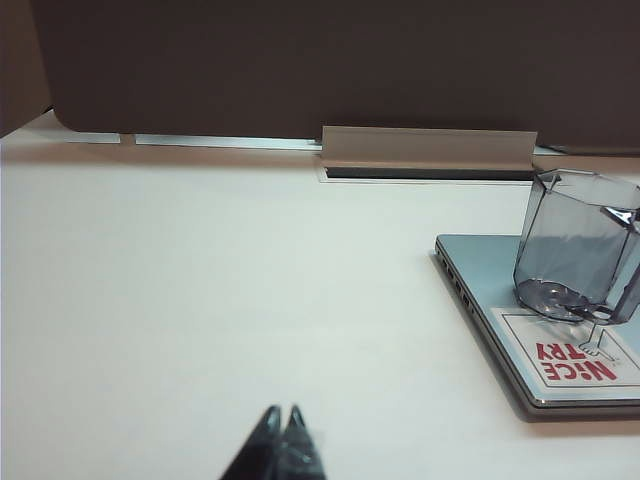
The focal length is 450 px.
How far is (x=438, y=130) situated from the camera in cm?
77.4

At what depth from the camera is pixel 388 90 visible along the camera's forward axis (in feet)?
2.495

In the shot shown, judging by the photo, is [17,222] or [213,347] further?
[17,222]

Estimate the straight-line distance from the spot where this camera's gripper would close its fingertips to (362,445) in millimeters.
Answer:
207

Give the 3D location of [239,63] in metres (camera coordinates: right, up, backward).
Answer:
(-0.141, 0.282, -0.722)

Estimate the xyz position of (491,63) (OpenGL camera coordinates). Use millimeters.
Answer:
(267, 291, -748)

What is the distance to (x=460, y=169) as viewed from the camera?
0.769 metres

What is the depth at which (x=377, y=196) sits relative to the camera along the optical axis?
2.109 ft

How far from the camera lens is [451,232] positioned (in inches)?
21.72

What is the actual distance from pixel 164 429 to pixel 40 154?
0.614 meters

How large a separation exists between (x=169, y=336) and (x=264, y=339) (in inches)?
2.93

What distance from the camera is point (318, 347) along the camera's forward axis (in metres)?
0.356

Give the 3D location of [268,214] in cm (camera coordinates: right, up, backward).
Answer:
(-7.5, 3.4, -56.8)

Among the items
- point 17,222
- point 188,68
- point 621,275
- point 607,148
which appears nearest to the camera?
point 621,275

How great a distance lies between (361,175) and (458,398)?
1.495ft

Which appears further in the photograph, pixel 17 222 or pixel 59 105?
pixel 59 105

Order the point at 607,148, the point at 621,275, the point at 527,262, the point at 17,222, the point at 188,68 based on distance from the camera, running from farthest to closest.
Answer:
the point at 607,148, the point at 188,68, the point at 17,222, the point at 527,262, the point at 621,275

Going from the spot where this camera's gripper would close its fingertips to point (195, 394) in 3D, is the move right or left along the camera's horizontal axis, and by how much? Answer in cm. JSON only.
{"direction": "left", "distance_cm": 8.1}

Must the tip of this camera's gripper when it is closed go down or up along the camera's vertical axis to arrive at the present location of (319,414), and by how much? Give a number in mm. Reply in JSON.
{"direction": "down", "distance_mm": 76}

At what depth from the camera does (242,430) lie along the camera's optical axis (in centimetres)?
28.6

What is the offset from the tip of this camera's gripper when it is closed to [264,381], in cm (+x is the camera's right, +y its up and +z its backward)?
(-3.6, -6.2, -22.7)

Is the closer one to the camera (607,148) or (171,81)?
(171,81)

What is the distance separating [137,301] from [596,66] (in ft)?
2.611

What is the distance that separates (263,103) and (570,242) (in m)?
0.560

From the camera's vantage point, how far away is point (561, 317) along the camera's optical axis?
14.42 inches

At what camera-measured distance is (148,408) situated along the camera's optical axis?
0.297 metres

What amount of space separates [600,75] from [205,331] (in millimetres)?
779
